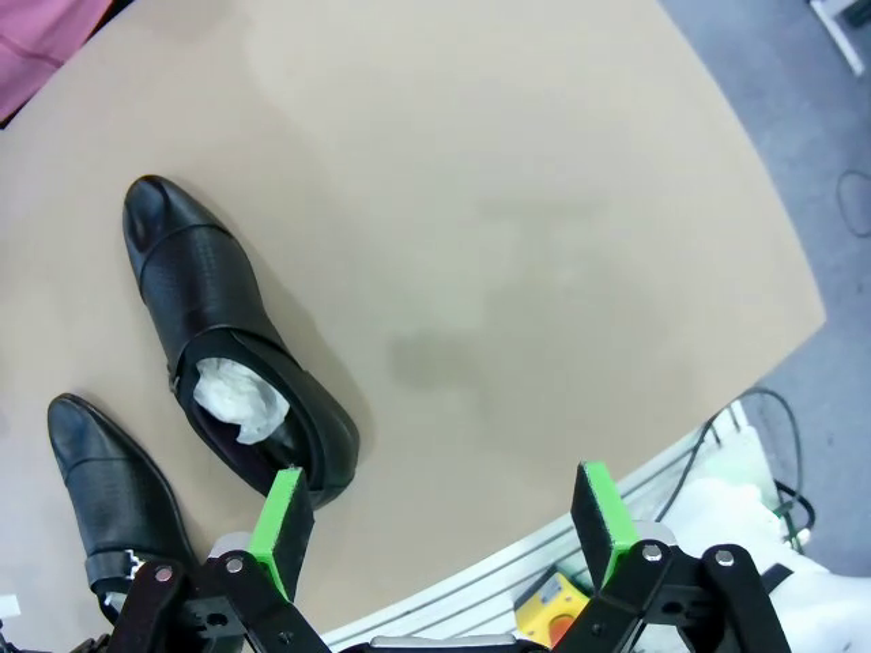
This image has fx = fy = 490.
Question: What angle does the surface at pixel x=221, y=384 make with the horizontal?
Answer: about 34°

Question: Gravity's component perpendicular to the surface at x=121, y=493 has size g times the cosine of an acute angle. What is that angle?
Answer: about 47°

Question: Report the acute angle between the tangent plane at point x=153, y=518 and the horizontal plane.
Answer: about 71°

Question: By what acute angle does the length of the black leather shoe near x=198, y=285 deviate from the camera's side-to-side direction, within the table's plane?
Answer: about 57°

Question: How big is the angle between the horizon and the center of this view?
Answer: about 86°

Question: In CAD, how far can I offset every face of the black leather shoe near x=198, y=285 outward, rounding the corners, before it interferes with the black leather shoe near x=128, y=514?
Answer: about 97 mm

